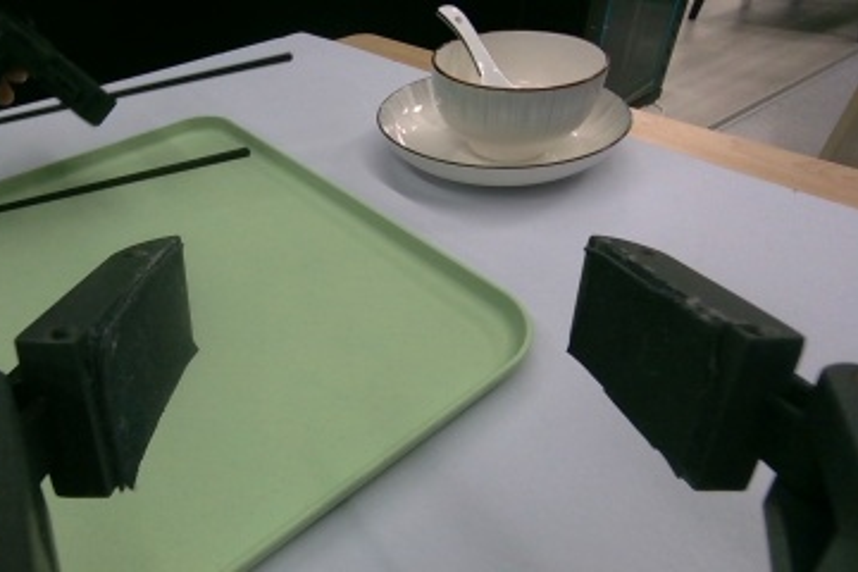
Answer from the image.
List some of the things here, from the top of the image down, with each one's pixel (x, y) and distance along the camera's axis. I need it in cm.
- white spoon: [482, 58]; 36.1 cm
- white bowl: [558, 79]; 36.6 cm
- white saucer: [411, 120]; 41.0 cm

